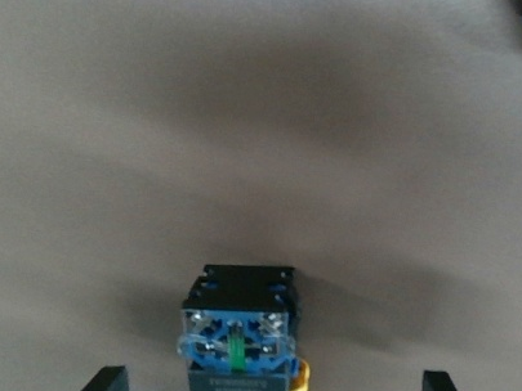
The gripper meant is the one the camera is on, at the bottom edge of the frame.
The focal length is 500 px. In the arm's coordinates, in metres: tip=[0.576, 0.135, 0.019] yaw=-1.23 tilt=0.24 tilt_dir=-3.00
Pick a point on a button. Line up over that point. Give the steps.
Button: pixel (239, 385)
Going straight down, the gripper lands at: (279, 381)
Error right in the picture ≈ -0.013 m
Error up in the picture ≈ 0.002 m
Picture right, in the arm's axes = (cos(yaw), sin(yaw)) = (cos(-1.23), sin(-1.23)) = (0.334, -0.942)
Picture up, in the arm's axes = (-sin(yaw), cos(yaw)) = (0.942, 0.334)
Move = error right · picture right + error up · picture up = -0.013 · (0.334, -0.942) + 0.002 · (0.942, 0.334) = (-0.002, 0.013) m
New position = tip + move = (0.576, 0.135) + (-0.002, 0.013) = (0.574, 0.148) m
Length of the move = √((-0.002)² + 0.013²) = 0.013 m
Lined up already (within 0.02 m)? 0.013 < 0.02, so yes
